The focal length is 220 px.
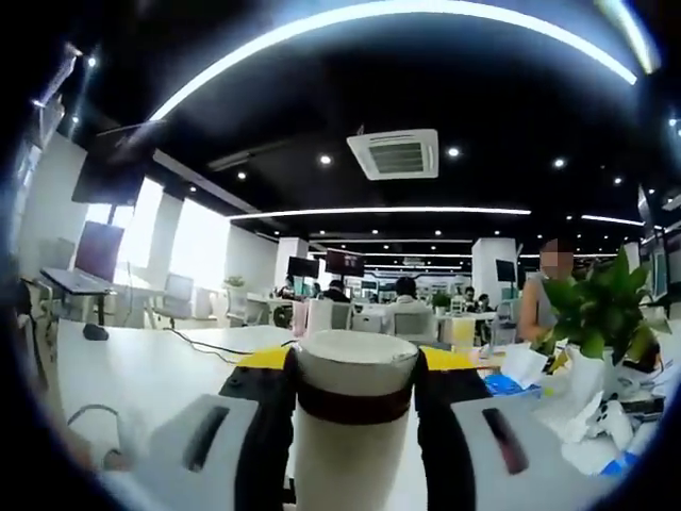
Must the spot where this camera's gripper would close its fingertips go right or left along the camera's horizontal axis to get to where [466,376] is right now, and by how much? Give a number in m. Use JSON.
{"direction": "right", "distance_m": 0.035}

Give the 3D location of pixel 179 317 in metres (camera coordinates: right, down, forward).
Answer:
(-2.287, 0.917, 2.213)

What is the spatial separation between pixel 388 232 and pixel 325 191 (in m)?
2.34

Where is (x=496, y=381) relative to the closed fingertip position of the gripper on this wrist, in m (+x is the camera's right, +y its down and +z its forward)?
(0.310, 0.242, 0.232)

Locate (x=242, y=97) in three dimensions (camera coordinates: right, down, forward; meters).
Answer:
(-1.302, -1.784, 1.974)

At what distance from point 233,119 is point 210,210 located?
3.17 meters

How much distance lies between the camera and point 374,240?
582.6 cm

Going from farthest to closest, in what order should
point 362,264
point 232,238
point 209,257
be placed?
point 232,238 > point 209,257 > point 362,264

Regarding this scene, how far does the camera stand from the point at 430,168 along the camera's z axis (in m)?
2.64

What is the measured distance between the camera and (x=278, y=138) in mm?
2791

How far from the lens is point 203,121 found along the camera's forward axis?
226.6cm

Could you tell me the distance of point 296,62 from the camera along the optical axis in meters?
1.58

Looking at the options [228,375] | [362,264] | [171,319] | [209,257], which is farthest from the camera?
[209,257]

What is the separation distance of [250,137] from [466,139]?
9.804 feet

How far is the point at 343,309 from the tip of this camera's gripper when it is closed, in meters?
2.16

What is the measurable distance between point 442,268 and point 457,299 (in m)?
2.96

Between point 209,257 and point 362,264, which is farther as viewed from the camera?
point 209,257

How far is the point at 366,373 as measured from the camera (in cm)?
8.0

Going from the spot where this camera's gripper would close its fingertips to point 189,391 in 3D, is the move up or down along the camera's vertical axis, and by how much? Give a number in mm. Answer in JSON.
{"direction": "down", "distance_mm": 232}

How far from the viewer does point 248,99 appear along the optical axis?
79.85 inches

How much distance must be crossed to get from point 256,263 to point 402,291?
4.79 metres

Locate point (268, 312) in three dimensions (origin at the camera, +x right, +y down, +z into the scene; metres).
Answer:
(-1.463, 1.120, 3.634)

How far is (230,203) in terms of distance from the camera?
15.885ft

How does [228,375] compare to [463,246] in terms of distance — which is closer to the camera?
[228,375]

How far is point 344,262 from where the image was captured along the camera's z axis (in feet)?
11.08

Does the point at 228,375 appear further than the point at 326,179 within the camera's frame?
No

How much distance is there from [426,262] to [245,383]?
5968 millimetres
